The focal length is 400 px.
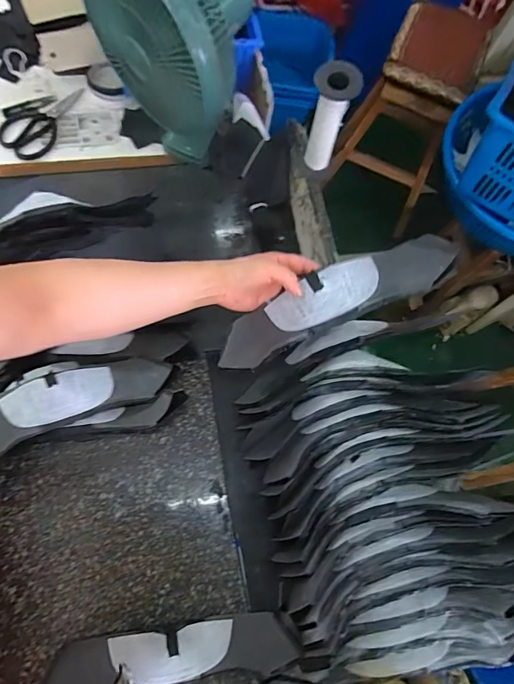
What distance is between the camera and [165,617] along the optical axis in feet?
1.559

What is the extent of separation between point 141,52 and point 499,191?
2.578 ft

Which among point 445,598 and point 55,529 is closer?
point 445,598

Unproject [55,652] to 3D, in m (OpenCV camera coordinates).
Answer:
(-0.252, 0.388, 0.435)

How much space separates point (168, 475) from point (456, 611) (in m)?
0.383

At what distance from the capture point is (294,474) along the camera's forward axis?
53.0 cm

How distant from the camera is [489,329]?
62.86 inches

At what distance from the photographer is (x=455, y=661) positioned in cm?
43.7

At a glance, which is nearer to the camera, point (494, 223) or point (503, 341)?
point (494, 223)

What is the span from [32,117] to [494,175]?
93.4 cm

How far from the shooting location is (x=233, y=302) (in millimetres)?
505

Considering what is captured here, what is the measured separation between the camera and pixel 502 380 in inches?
48.49

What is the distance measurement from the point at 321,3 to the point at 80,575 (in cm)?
191.3

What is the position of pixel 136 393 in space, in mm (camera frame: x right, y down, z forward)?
(-173, 76, 555)

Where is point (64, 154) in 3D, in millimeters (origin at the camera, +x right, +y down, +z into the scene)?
(-358, -336, 763)

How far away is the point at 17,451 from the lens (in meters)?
0.525

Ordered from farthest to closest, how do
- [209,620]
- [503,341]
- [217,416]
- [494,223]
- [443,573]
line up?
[503,341] > [494,223] > [217,416] > [209,620] > [443,573]

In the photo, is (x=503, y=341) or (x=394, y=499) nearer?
(x=394, y=499)

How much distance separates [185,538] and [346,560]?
213mm

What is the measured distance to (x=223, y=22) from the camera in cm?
63.2

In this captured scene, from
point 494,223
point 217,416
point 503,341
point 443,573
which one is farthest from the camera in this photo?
point 503,341

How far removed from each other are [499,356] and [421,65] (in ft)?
3.192

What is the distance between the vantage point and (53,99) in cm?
79.3
